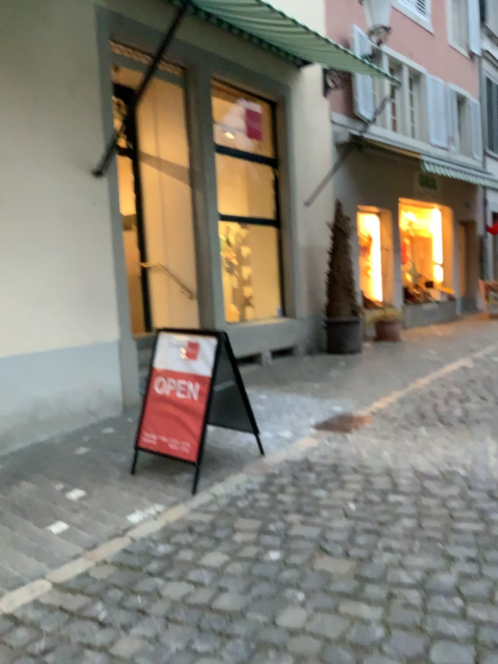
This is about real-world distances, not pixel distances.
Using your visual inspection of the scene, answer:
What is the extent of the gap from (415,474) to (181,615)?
69.7 inches

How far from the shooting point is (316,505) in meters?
3.15

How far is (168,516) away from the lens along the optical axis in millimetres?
3219

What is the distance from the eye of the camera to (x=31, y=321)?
4.72 metres

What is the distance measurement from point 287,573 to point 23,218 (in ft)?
11.8

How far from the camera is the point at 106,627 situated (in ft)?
7.31

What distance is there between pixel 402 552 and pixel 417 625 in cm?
52

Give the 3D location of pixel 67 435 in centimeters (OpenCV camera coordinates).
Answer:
(-151, 93, 463)

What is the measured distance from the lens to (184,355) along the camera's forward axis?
3.78 m

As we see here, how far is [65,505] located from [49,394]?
1546 mm

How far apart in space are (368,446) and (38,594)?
8.00 ft

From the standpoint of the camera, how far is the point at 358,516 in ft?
9.64

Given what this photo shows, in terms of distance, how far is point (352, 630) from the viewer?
201 centimetres

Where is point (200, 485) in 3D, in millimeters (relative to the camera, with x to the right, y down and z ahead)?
(-319, 1061, 3666)

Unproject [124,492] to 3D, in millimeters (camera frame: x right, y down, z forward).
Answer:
(-798, 1088, 3586)

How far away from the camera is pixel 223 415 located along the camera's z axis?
4.05m

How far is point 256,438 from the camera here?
424 centimetres

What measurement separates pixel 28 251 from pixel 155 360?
1658 millimetres
